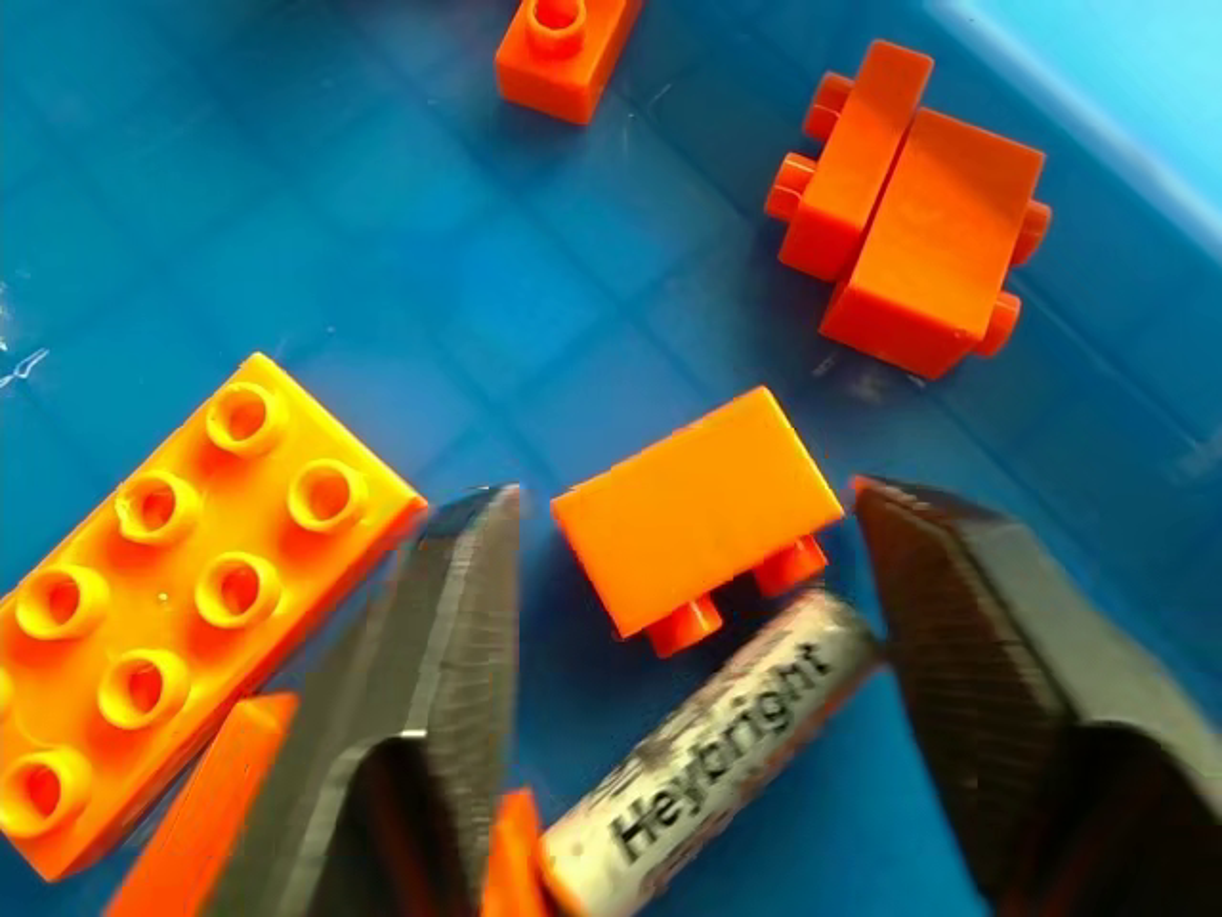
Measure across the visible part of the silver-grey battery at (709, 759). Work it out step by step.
Actual span ≈ 1.3 cm
Opposite edges: (671, 718), (749, 802)
Span in pixels = √((749 - 671)² + (802 - 718)²) = 115 px
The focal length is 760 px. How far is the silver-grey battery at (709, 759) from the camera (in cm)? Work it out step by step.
Depth = focal length × actual span / span in pixels = 760 × 1.3 / 115 = 8.6 cm
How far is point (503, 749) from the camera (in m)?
0.08
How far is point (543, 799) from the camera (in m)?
0.10
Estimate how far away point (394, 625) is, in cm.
6.7
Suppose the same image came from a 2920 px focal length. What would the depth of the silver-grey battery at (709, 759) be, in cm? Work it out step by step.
Depth = focal length × actual span / span in pixels = 2920 × 1.3 / 115 = 33.0 cm
